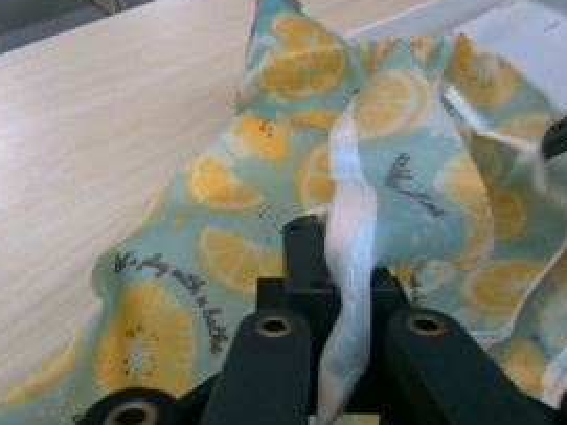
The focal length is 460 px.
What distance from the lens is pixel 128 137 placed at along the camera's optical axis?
0.362 metres

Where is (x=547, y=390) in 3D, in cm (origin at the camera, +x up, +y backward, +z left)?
(-9.1, -22.8, -13.4)

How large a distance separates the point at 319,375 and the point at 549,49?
0.537 m

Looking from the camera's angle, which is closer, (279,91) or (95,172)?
(279,91)

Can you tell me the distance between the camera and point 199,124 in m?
0.378

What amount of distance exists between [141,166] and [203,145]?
5.2 cm

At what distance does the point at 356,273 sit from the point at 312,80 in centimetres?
20.6

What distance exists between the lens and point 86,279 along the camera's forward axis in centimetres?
27.5

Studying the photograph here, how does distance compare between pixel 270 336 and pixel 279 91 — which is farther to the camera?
pixel 279 91

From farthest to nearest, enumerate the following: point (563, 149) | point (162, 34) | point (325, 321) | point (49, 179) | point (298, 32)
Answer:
point (162, 34), point (49, 179), point (298, 32), point (563, 149), point (325, 321)

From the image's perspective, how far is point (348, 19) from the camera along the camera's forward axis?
51.6 cm

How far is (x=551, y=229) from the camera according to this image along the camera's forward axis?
0.812 feet

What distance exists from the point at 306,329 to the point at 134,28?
48.0 centimetres

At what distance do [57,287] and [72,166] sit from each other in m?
0.106

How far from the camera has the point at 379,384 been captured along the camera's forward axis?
81mm

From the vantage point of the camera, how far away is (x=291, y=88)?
26.7 centimetres

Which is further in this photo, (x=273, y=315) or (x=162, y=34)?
(x=162, y=34)

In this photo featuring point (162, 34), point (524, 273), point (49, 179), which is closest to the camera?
point (524, 273)

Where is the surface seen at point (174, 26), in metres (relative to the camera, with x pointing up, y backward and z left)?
(0.196, -0.480, 0.115)

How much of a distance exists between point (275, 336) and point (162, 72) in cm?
40.0

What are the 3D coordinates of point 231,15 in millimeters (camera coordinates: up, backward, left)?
(216, -502, 58)

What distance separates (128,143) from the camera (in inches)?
14.07

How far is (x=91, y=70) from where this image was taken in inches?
16.46
